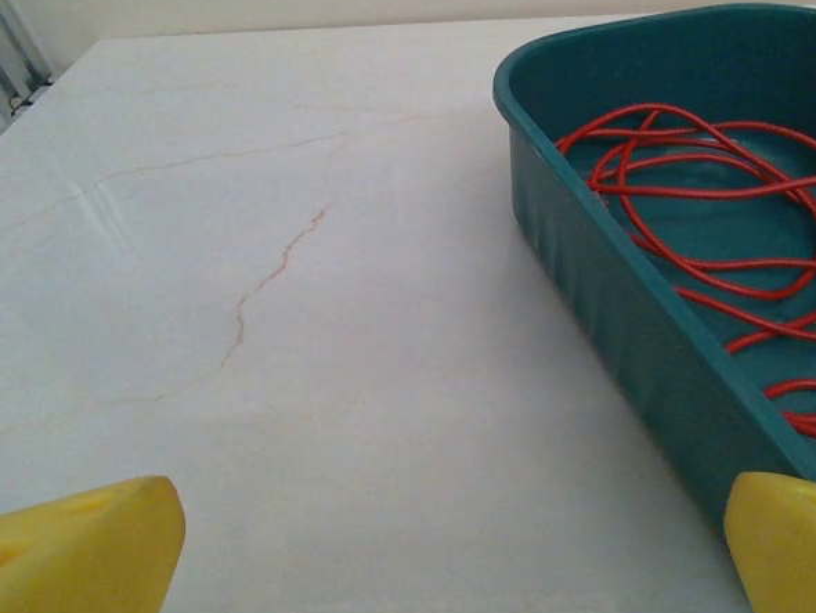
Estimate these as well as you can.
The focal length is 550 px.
> Figure out whether the teal tray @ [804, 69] lies left or right of the hand.
right
> What's the vertical misalignment between the gripper heading and the teal tray, seen in the wrist cam?
up: 2.4 inches
